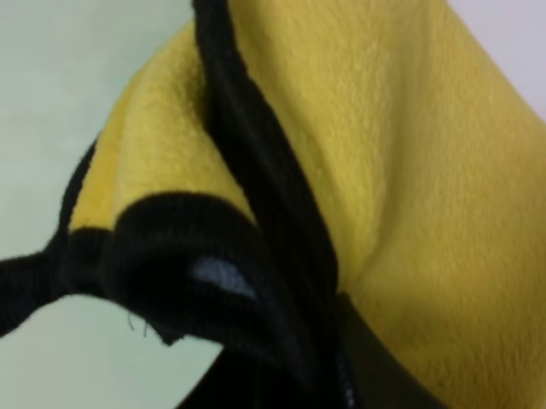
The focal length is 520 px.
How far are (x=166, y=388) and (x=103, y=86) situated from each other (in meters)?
0.125

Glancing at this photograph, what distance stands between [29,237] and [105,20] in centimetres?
9.2

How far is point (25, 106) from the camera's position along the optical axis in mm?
207

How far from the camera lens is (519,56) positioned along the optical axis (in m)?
0.202

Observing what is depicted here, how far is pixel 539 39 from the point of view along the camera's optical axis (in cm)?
19.9

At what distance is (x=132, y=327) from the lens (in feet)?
0.701

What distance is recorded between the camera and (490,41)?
20.1cm

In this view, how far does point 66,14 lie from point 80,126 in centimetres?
4.4

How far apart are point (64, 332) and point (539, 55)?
0.714 feet

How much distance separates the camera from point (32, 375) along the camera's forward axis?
8.57 inches

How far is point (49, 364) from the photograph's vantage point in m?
0.217

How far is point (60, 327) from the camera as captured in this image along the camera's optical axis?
0.705ft

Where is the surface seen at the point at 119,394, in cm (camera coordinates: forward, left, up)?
(21.6, 6.3, -8.0)

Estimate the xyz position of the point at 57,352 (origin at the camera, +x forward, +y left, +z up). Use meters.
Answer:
(0.216, 0.088, -0.062)

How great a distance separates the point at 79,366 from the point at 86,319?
0.021 metres

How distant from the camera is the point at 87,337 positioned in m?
0.215

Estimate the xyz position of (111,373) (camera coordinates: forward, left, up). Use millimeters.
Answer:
(216, 66, -71)
